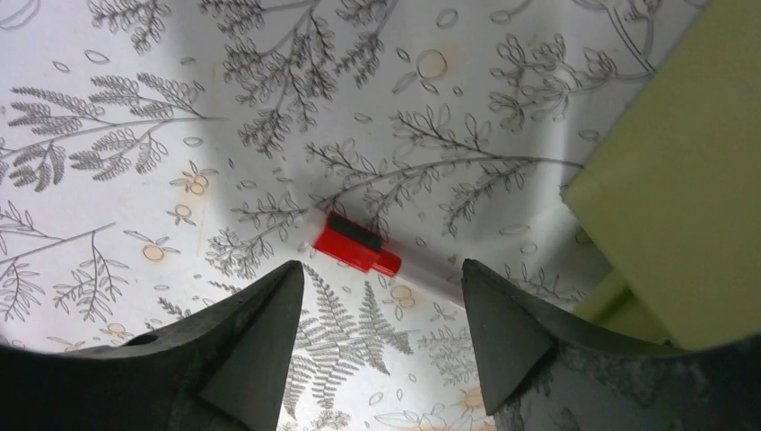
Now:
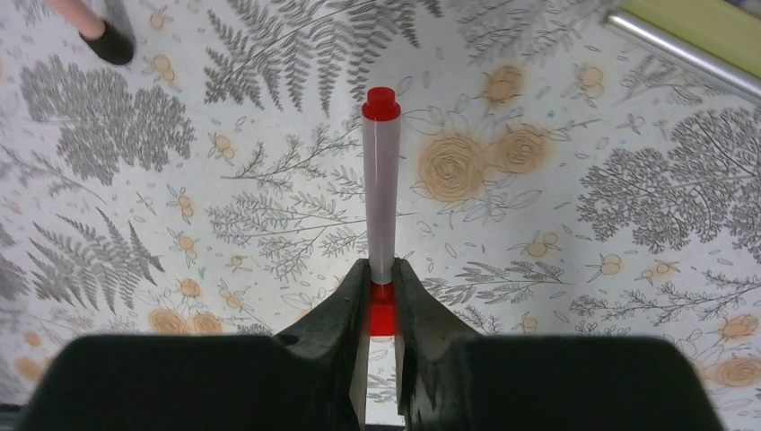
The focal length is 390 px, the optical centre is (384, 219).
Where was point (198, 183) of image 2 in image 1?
out of view
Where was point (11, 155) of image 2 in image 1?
out of view
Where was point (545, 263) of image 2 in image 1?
out of view
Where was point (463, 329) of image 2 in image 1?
on the gripper
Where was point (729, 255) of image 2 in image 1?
out of view
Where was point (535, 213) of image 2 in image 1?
out of view
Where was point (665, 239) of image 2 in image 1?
out of view
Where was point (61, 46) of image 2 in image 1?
out of view
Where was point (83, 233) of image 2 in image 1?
out of view
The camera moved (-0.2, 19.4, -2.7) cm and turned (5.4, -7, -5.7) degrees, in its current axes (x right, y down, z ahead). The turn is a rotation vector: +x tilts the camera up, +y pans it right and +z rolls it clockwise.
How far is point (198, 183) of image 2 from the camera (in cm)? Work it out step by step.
Match in image 1: out of view, so can't triangulate
Depth ≈ 27.9 cm
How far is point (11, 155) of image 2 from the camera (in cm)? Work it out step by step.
Match in image 1: out of view, so can't triangulate
Depth ≈ 30.0 cm
